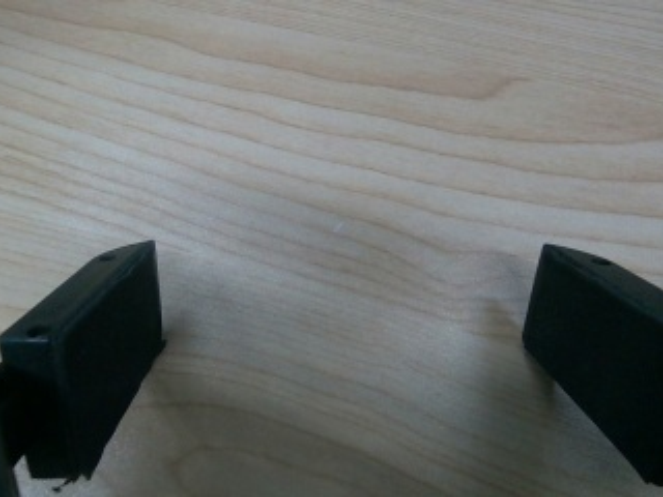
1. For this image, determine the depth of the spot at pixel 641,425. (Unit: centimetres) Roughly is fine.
7 centimetres.
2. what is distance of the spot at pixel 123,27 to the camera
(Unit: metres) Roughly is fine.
0.15 metres.
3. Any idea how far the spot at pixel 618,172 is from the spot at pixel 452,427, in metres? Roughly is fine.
0.09 metres.
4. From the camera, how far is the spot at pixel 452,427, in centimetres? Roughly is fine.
10 centimetres.
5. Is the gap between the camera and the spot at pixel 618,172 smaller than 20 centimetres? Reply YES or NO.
YES.
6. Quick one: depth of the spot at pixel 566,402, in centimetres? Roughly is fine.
10 centimetres.
